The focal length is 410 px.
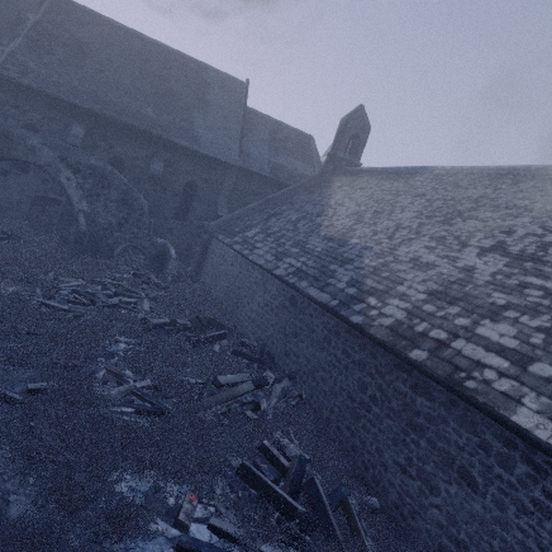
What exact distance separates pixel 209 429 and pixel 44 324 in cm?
541

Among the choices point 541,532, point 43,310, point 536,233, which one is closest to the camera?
point 541,532

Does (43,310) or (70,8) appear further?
(70,8)

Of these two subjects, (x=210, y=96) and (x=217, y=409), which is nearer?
(x=217, y=409)

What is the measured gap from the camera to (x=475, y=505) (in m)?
6.15

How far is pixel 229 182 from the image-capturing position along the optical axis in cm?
2504

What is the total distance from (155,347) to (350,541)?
7184 mm

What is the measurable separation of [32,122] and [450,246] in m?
21.1

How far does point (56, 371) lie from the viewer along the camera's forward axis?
8193 mm

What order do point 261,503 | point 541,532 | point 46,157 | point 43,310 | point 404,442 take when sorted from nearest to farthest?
point 541,532 → point 261,503 → point 404,442 → point 43,310 → point 46,157

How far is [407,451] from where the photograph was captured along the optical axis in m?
7.47

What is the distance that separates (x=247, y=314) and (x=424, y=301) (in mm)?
7904

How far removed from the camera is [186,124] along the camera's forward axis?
78.6 ft

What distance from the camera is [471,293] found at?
8.56 m

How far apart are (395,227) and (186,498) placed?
9934 mm

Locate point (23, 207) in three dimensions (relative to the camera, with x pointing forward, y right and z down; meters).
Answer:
(21.34, -13.26, -3.71)

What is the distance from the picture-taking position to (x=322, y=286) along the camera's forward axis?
1153 centimetres

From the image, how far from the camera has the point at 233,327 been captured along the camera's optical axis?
15800 mm

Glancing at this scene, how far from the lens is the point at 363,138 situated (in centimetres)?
2435

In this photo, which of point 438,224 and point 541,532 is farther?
point 438,224

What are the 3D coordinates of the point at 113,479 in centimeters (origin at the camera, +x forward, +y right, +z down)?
(623, -236, 293)

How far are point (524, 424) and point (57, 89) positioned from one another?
24.0 meters

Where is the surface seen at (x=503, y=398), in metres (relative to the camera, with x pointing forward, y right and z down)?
(6.08, 3.36, 1.78)
